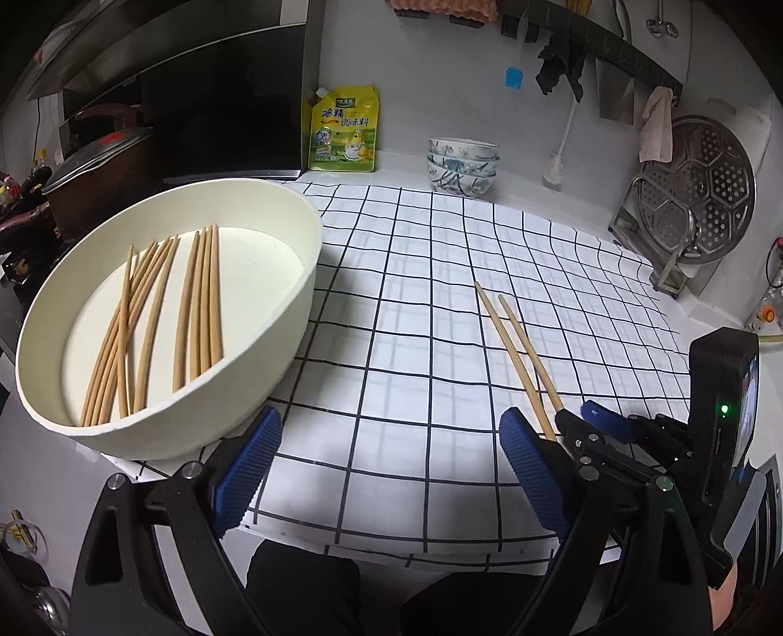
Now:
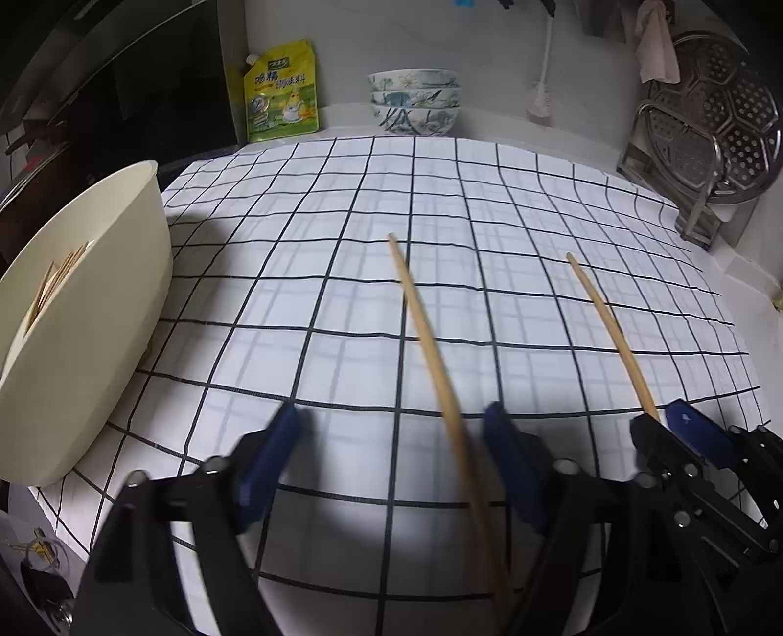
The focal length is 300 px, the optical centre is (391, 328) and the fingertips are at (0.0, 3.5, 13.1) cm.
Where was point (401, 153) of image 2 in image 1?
[454, 212]
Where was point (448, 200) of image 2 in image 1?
[493, 257]
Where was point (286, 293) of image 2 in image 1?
[407, 313]
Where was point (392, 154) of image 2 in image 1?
[447, 211]
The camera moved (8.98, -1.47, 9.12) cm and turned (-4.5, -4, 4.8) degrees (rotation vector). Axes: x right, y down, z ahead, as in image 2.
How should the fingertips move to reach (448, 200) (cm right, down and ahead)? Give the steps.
In image 1: (493, 257)
Lens distortion: too large to triangulate
Depth ≈ 23.4 cm
Right of the camera ≈ 4.8 cm
Down from the camera ≈ -10.8 cm
Offset = (right, down, depth) - fingertips = (4.8, -10.8, 23.4) - (0.0, 3.5, 13.1) = (4.8, -14.3, 10.3) cm
Would the fingertips close on that exact spot? no
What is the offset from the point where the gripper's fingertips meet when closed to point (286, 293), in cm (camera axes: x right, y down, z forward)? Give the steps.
In image 1: (407, 313)
Lens distortion: small
Without the rotation = (407, 313) rotated by (4.5, 4, -4.8) degrees = (426, 287)
Shift in x = 426 - 286 = 140 px
Pixels from centre = 426 - 391 = 35 px
Depth = (focal length · move right - pixels from centre · move ahead) / shift = (300 · 8.98 - 35 · 9.12) / 140 = (2694 - 319.2) / 140 = 2374.8 / 140 = 17.0 cm
Right of the camera ≈ -6.2 cm
Down from the camera ≈ -2.0 cm
Offset = (right, down, depth) - fingertips = (-6.2, -2.0, 17.0) - (0.0, 3.5, 13.1) = (-6.2, -5.5, 3.9) cm
Would the fingertips close on that exact spot? no
